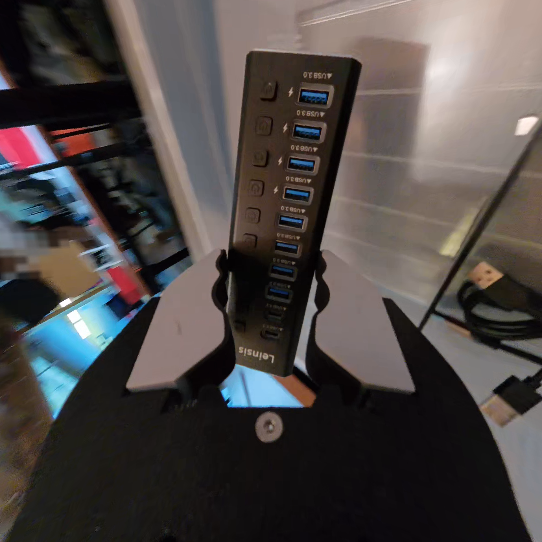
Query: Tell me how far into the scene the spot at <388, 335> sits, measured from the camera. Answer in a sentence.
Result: From the viewpoint of this photo, the spot at <388, 335> is 75 mm away.
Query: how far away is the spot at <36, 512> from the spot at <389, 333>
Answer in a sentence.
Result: The vector from the spot at <389, 333> to the spot at <36, 512> has a length of 91 mm.
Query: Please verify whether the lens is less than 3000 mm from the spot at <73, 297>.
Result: Yes
